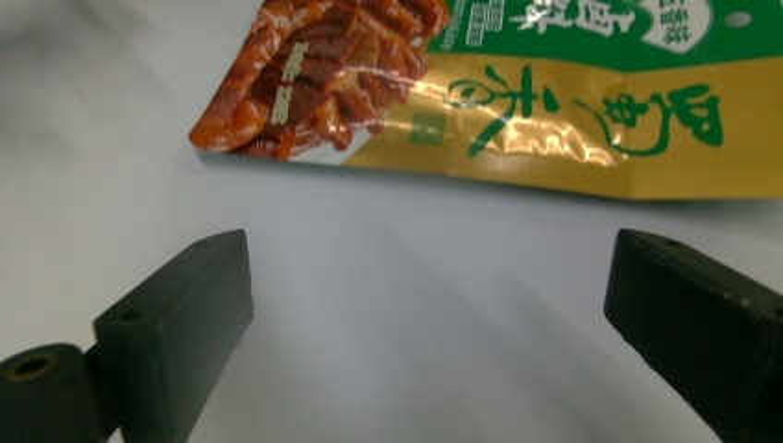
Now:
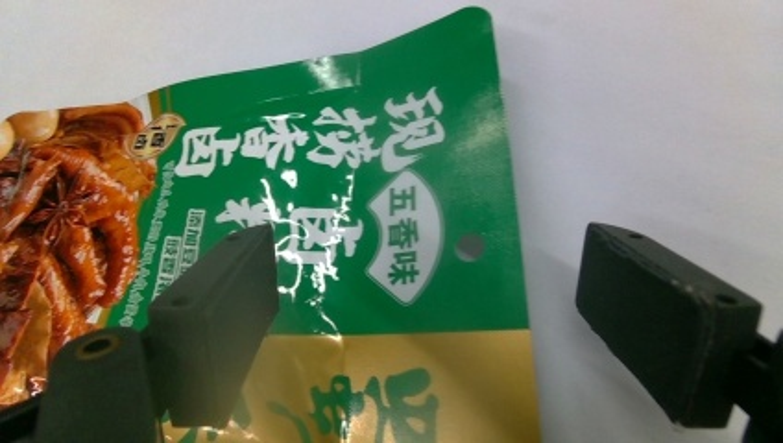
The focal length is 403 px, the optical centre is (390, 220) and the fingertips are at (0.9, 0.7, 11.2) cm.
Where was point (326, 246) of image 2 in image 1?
[606, 22]
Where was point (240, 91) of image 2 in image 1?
out of view
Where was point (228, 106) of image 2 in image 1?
out of view
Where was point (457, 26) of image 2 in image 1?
out of view
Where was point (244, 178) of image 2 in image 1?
out of view
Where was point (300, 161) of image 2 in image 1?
out of view
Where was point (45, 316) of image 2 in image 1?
[372, 39]
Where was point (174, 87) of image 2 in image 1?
out of view
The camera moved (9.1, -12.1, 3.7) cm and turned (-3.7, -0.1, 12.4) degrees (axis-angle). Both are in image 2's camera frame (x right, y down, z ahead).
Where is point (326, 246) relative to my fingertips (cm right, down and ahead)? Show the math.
In image 1: (606, 22)
Lens distortion: small
Without the rotation = (606, 22) rotated by (3.7, 0.1, -12.4) degrees = (563, -56)
Shift in y = -56 − 246 = -302 px
Pixels from centre = -56 − 220 = -276 px
Depth = (focal length × move down − pixels from centre × move ahead) ÷ shift = (403 × (-12.1) − (-276) × 3.7) ÷ (-302) = (-4876.3 − (-1021.2)) ÷ (-302) = -3855.1 ÷ (-302) = 12.8 cm
Right of the camera = (x − centre x) × depth ÷ focal length = (326 − 390) × 12.8 ÷ 403 = -2.0 cm
Down from the camera = (y − centre y) × depth ÷ focal length = (246 − 220) × 12.8 ÷ 403 = 0.8 cm
Offset = (right, down, depth) − fingertips = (-2.0, 0.8, 12.8) − (0.9, 0.7, 11.2) = (-2.9, 0.1, 1.6) cm
Between the fingers? maybe
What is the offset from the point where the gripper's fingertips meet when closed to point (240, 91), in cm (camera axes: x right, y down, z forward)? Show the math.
In image 1: out of view, so can't triangulate
Estimated depth ≈ 15.5 cm
Right of the camera = (x − centre x) × depth ÷ focal length = (240 − 390) × 15.5 ÷ 403 = -5.8 cm
Down from the camera = (y − centre y) × depth ÷ focal length = (91 − 220) × 15.5 ÷ 403 = -5.0 cm
Offset = (right, down, depth) − fingertips = (-5.8, -5.0, 15.5) − (0.9, 0.7, 11.2) = (-6.7, -5.7, 4.3) cm
Between the fingers? no
